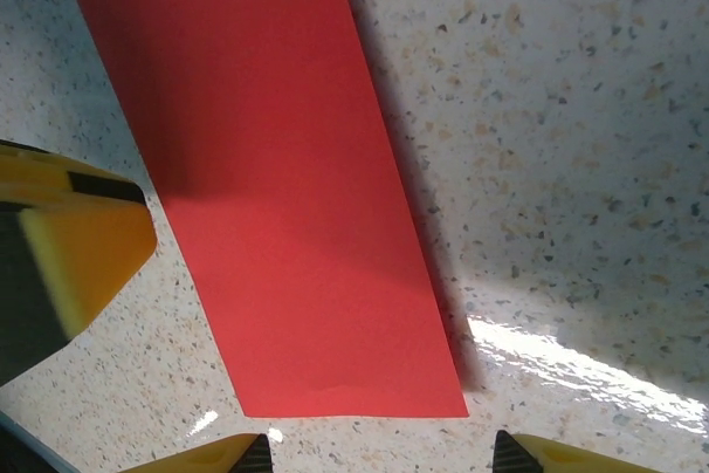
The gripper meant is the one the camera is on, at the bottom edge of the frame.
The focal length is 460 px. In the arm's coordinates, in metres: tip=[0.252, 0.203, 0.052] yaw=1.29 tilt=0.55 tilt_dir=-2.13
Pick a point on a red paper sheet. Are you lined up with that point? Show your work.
Red paper sheet: at (248, 98)
Where the gripper would land: (459, 368)
Gap right in the image ~ -0.070 m
Gap up in the image ~ 0.073 m
Image right, in the arm's axes = (cos(yaw), sin(yaw)) = (cos(1.29), sin(1.29)) = (0.277, 0.961)
Image up, in the arm's axes = (-sin(yaw), cos(yaw)) = (-0.961, 0.277)
Move = gap right * image right + gap up * image up = -0.070 * (0.277, 0.961) + 0.073 * (-0.961, 0.277) = (-0.090, -0.047) m
Target = tip + move = (0.252, 0.203) + (-0.090, -0.047) = (0.162, 0.156) m
Distance to move = sqrt((-0.090)**2 + (-0.047)**2) = 0.102 m
Lined up (within 0.02 m)? 0.102 >= 0.02, so no
